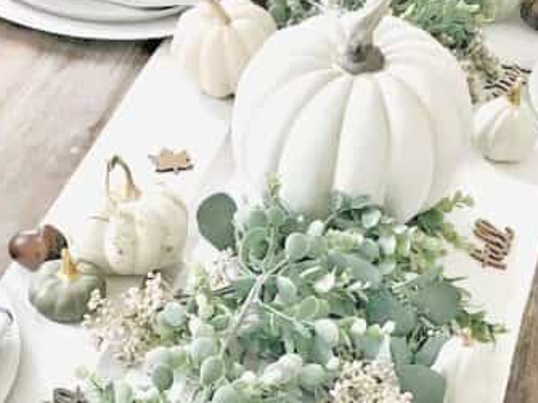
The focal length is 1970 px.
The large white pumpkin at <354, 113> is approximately 21 cm in width.
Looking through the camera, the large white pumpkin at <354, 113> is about 168 cm away.
